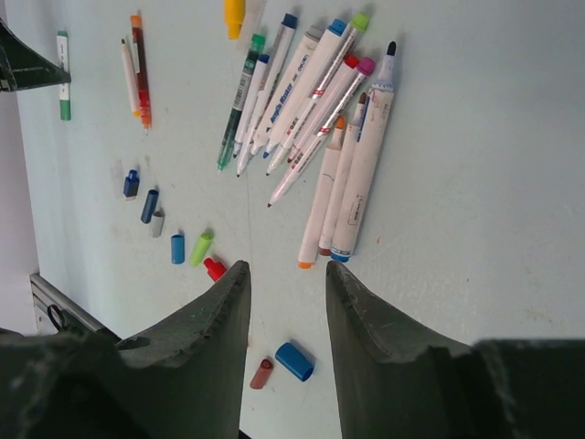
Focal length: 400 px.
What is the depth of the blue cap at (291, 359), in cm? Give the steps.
True span ≈ 3.2 cm
Opposite edges: (280, 347), (308, 376)
Span in the image = √((308 - 280)² + (376 - 347)²) = 40 px
Depth = focal length · true span / span in the image = 400 · 3.2 / 40 = 32.0 cm
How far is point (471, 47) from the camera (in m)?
0.202
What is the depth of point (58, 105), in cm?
60.9
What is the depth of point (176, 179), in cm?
40.9
